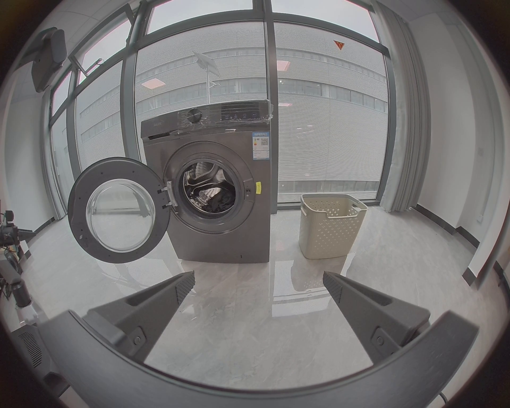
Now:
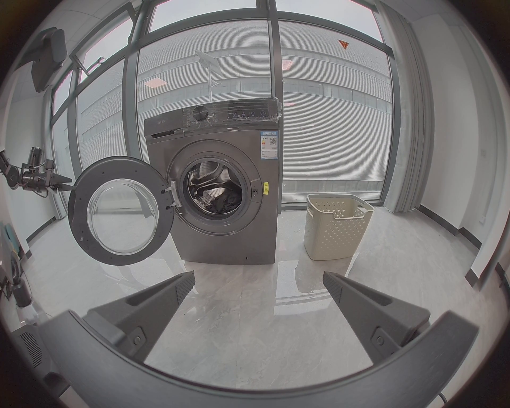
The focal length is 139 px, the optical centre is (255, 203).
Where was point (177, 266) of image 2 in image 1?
[174, 265]
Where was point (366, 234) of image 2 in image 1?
[362, 233]
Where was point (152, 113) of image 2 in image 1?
[150, 114]
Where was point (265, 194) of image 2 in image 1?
[258, 193]
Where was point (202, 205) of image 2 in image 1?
[198, 204]
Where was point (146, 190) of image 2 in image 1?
[143, 190]
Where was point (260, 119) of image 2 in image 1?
[251, 121]
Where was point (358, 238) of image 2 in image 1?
[352, 237]
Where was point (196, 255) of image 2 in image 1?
[192, 254]
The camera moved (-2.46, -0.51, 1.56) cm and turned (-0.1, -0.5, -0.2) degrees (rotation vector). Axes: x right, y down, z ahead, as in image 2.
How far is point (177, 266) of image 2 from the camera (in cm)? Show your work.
Same point in image 1: (174, 265)
Lens distortion: too large to triangulate
Estimated depth ≈ 75.6 cm
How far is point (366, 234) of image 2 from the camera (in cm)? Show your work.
Same point in image 1: (362, 233)
Lens distortion: too large to triangulate
Estimated depth ≈ 95.7 cm
